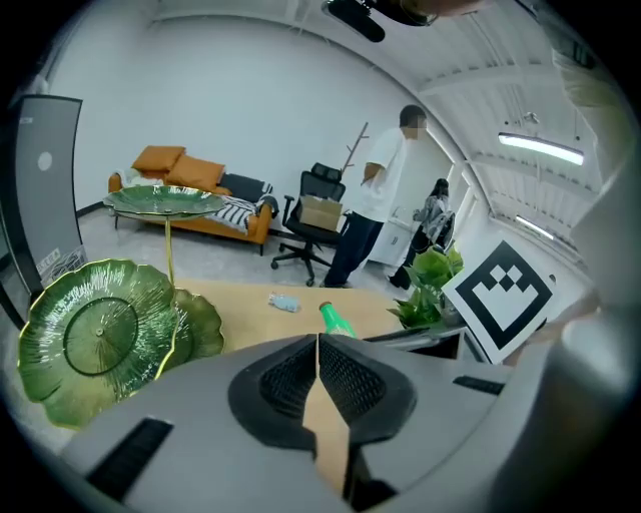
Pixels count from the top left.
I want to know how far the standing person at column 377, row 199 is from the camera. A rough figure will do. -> ~96cm
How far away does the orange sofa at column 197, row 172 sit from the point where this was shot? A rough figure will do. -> ~119cm
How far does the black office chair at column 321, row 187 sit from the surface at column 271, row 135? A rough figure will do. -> ~84cm
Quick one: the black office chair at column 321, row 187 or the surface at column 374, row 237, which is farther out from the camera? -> the black office chair at column 321, row 187
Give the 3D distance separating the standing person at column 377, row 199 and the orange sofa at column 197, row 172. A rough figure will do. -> ~172cm
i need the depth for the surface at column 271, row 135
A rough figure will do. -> ~141cm
